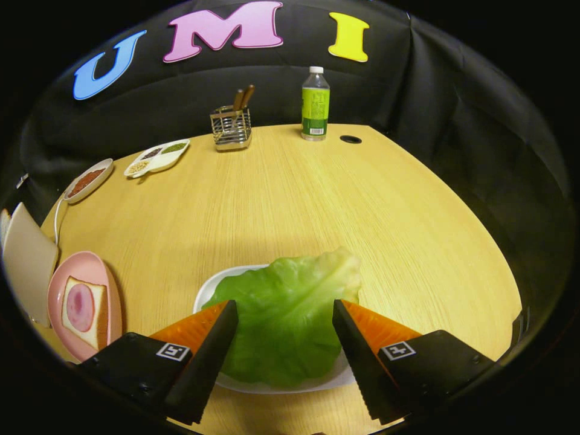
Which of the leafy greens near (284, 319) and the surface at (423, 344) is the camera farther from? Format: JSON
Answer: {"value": "leafy greens near (284, 319)"}
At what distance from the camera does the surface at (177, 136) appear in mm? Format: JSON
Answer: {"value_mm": 530}
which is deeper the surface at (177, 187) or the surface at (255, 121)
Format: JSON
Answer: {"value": "surface at (255, 121)"}
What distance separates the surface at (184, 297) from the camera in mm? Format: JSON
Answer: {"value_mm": 168}
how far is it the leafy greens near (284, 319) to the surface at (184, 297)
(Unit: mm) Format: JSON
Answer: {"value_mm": 114}
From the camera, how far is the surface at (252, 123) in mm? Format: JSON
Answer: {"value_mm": 579}
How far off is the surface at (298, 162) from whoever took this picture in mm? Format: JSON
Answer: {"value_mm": 358}
